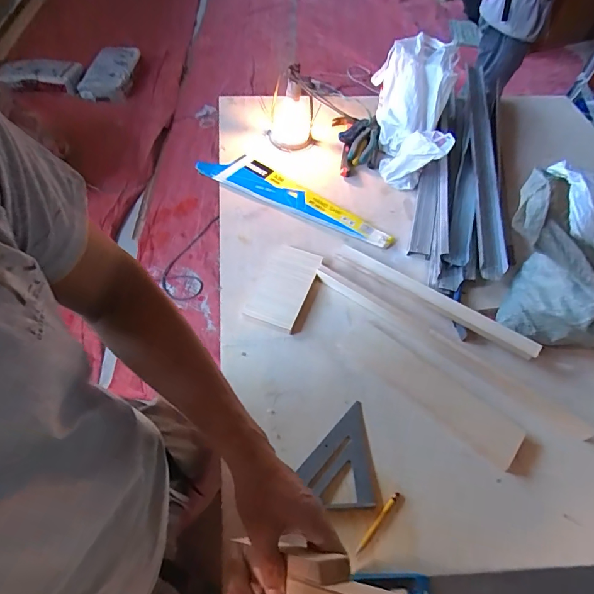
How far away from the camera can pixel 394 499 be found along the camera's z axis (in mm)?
679

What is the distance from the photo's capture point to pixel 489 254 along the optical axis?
90.7cm

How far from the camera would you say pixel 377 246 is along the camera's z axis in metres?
0.999

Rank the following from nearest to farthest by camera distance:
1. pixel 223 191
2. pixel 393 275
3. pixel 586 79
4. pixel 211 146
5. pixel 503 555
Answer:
pixel 503 555 < pixel 393 275 < pixel 223 191 < pixel 586 79 < pixel 211 146

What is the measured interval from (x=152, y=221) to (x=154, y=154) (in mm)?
460

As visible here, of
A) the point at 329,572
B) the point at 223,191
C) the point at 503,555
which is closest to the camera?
the point at 329,572

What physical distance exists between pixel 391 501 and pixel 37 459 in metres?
0.555

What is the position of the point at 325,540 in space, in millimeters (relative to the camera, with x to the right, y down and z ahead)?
(27, 233, 403)

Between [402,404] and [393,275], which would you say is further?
[393,275]

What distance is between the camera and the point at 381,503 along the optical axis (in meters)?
0.673

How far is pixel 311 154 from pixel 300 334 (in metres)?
0.563

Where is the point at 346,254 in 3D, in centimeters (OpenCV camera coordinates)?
(11.3, -9.7, 96.1)

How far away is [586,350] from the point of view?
33.16 inches

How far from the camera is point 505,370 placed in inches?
31.76

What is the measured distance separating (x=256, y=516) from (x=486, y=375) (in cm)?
56.0

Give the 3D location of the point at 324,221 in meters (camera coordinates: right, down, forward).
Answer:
(0.067, -0.184, 1.028)

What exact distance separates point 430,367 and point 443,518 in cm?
25.8

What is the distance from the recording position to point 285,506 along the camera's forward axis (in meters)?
0.417

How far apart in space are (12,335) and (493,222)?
3.280 ft

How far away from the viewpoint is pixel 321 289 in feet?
2.981

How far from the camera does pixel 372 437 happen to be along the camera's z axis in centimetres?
74.0

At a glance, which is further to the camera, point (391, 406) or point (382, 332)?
point (382, 332)

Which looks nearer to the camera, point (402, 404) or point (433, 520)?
point (433, 520)
